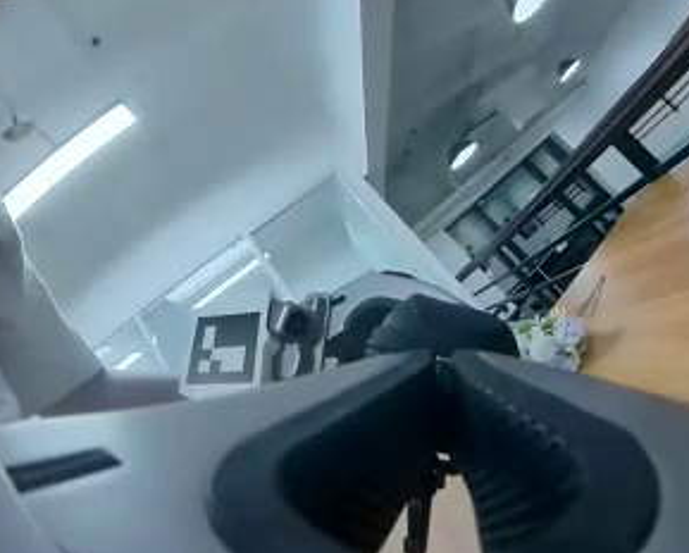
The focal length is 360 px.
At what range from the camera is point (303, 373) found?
10.20 inches

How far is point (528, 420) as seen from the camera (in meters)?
0.071

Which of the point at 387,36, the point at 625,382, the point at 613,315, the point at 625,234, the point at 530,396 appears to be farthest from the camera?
the point at 387,36

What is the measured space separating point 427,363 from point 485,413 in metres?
0.023

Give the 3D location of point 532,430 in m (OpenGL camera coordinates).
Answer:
(0.037, -0.034, -0.070)

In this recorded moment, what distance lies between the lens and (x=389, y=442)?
0.096 m

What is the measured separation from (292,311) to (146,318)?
358.5cm

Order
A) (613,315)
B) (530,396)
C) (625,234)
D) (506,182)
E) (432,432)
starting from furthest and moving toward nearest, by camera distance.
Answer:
(506,182), (625,234), (613,315), (432,432), (530,396)

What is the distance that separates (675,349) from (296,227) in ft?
10.761

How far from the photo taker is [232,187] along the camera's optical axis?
3178 millimetres

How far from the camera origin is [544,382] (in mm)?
83

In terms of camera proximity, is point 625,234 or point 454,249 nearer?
point 625,234

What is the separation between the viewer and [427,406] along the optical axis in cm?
10.8

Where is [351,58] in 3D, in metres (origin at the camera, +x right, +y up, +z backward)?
(-0.010, 1.207, -1.798)

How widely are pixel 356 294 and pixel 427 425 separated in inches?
6.70

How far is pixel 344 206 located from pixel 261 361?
3.172 meters

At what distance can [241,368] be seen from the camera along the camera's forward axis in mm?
255

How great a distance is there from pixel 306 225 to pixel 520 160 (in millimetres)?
3806

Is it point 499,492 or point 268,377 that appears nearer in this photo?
point 499,492

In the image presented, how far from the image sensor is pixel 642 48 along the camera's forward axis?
11.750ft

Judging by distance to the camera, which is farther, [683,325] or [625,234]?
[625,234]

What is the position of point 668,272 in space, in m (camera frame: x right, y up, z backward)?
(0.429, -0.023, -0.371)

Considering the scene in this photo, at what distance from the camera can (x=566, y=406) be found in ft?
0.232
